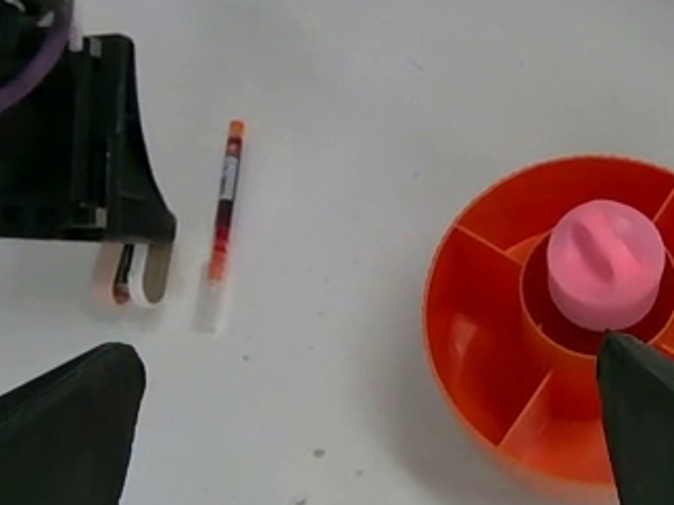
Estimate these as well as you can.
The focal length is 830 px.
the round orange organiser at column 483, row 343 approach depth from the jaw tips - 14.3 centimeters.
the pink cap lateral position vs fingertips - 7.8 centimeters right.
fingertips to the pink cap along approach axis - 10.2 centimeters.
the round orange organiser lateral side relative to the gripper - Right.
